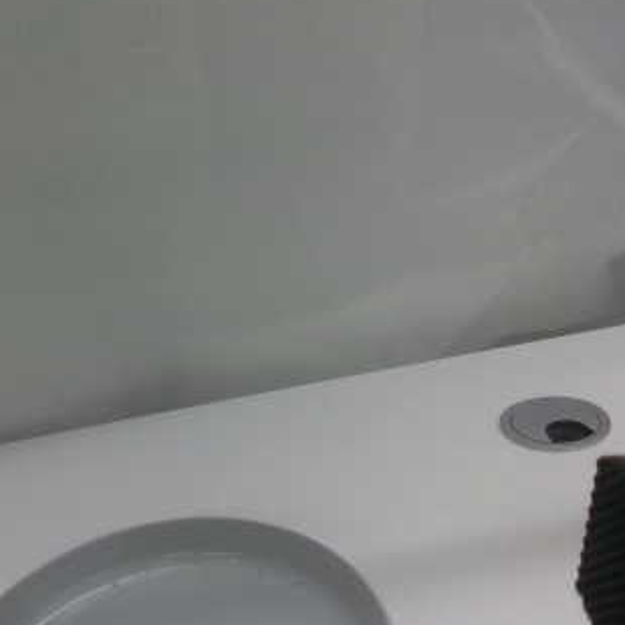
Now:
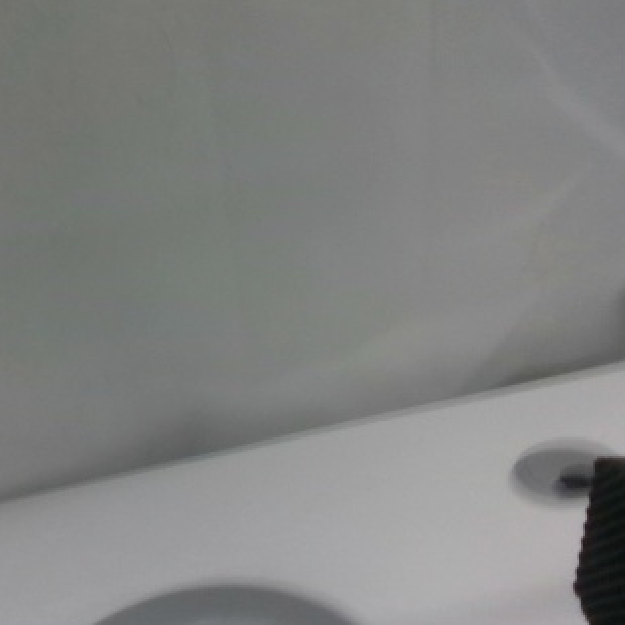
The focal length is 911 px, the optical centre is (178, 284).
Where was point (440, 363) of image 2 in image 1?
[428, 323]
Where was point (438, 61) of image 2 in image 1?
[434, 5]
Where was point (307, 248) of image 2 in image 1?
[295, 197]
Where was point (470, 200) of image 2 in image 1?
[463, 153]
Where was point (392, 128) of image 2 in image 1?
[385, 73]
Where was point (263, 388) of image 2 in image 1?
[245, 342]
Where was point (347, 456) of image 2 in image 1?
[331, 409]
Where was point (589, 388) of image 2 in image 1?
[580, 347]
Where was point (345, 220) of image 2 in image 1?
[335, 168]
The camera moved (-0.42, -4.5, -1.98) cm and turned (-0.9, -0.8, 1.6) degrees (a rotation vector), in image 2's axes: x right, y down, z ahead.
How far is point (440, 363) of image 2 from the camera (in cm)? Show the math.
Same point in image 1: (428, 323)
Lens distortion: small
Corrected for the turn = (428, 323) rotated by (0.9, 0.8, -1.6) degrees = (442, 302)
Shift in y = 302 - 363 = -61 px
Pixels from centre = 302 - 284 = 18 px
Depth = (focal length * move down - pixels from centre * move ahead) / shift = (911 * (-4.5) - 18 * (-1.98)) / (-61) = (-4099.5 - (-35.64)) / (-61) = -4063.86 / (-61) = 66.6 cm
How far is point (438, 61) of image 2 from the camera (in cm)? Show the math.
Same point in image 1: (434, 5)
Lens distortion: small
Corrected for the turn = (434, 5) rotated by (0.9, 0.8, -1.6) degrees = (441, -19)
Shift in y = -19 - 61 = -80 px
Pixels from centre = -19 - 284 = -303 px
Depth = (focal length * move down - pixels from centre * move ahead) / shift = (911 * (-4.5) - (-303) * (-1.98)) / (-80) = (-4099.5 - 599.94) / (-80) = -4699.44 / (-80) = 58.7 cm
